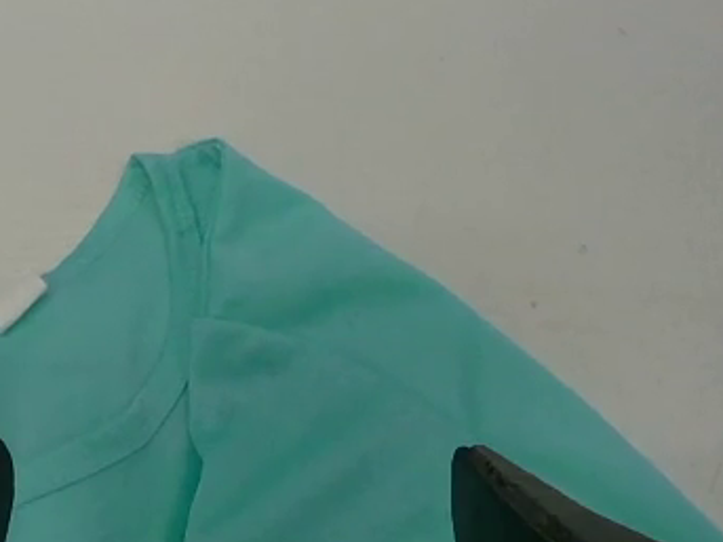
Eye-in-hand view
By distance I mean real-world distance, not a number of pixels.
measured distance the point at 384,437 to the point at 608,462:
94 mm
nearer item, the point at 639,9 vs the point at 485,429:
the point at 485,429
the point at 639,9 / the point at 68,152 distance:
301 mm
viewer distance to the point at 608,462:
349 mm
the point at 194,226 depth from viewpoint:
357 mm
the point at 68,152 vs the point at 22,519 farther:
the point at 68,152
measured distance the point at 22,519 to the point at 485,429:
188 mm
